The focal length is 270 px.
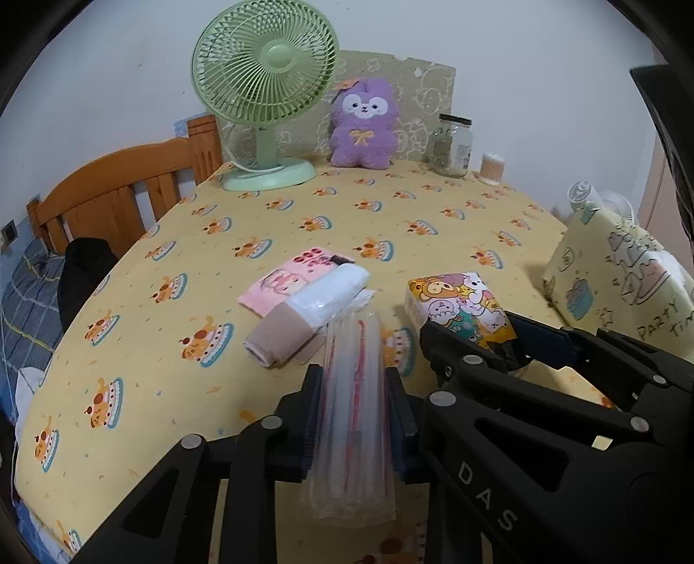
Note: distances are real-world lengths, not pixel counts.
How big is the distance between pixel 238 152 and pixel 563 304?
27.26 inches

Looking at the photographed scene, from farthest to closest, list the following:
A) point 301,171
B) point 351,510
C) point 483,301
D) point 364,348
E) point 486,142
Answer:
point 486,142 > point 301,171 > point 483,301 > point 364,348 > point 351,510

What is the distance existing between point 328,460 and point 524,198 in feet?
2.028

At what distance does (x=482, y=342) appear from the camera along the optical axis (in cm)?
11.9

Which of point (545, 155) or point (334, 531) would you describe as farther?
point (545, 155)

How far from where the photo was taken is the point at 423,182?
1.451 feet

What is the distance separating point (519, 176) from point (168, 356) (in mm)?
878

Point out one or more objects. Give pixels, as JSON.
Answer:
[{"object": "clear plastic sleeve", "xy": [354, 434]}]

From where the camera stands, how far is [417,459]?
0.064 metres

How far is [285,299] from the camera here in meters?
0.161

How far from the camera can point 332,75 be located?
0.300 meters

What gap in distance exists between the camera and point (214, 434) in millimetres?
112

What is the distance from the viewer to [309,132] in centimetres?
53.2

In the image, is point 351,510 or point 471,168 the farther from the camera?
point 471,168

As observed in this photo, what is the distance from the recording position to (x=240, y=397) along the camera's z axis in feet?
0.427

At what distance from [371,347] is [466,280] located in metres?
0.077

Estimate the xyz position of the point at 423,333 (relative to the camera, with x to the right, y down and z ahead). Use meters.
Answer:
(0.037, 0.015, 0.129)

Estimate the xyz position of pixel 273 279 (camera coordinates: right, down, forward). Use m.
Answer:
(-0.057, -0.018, 0.194)
